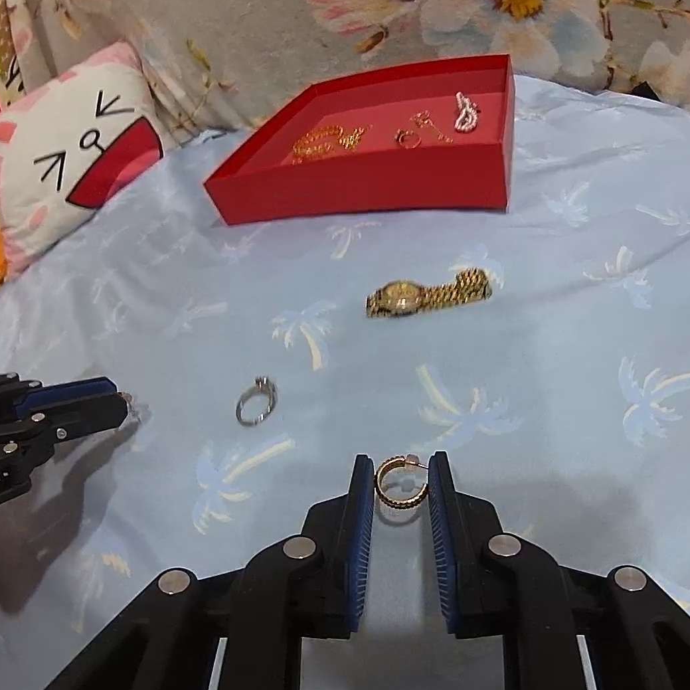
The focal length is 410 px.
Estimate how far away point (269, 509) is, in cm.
14.7
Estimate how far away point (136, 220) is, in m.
0.413
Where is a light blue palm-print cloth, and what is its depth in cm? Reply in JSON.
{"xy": [689, 380], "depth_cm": 15.2}
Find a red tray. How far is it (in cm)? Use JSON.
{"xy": [258, 182], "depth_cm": 27.9}
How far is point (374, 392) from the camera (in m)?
0.178
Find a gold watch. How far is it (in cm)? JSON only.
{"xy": [401, 297], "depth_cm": 20.8}
